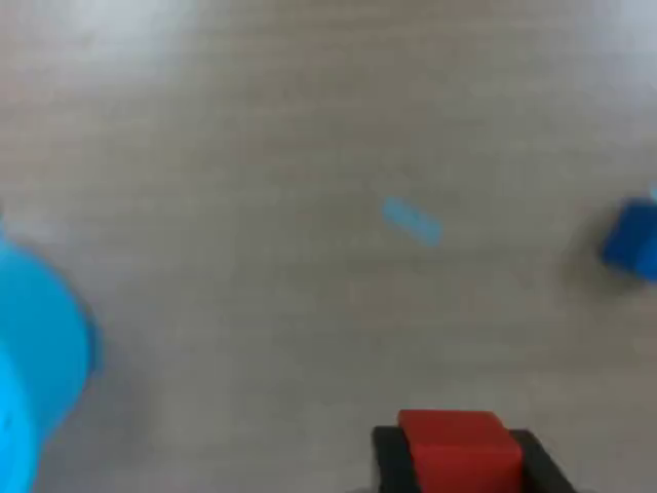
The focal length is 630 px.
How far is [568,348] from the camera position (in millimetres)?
241

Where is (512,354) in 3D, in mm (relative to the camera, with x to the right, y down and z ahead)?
(71, 41, 240)

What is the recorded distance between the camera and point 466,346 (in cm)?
23.8

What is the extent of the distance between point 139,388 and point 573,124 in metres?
0.184

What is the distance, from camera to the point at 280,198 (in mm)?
223

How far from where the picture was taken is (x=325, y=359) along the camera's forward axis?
237 mm

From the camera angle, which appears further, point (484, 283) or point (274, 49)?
point (484, 283)

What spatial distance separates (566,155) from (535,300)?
54 millimetres

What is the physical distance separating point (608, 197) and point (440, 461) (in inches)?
5.21

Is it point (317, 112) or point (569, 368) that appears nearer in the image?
point (317, 112)

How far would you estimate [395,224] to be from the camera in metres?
0.227

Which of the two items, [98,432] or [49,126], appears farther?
[98,432]

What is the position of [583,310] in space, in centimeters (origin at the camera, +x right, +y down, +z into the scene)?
(9.6, 2.3, 23.8)

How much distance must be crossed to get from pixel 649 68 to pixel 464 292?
100 millimetres

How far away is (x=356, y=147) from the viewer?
22.0 cm

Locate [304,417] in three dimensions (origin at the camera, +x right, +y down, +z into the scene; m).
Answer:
(-0.009, 0.065, 0.242)

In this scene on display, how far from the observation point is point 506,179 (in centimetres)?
22.5

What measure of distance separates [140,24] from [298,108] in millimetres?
58

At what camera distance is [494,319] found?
0.237m

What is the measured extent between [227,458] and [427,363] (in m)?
0.086

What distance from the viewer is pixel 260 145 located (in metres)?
0.218
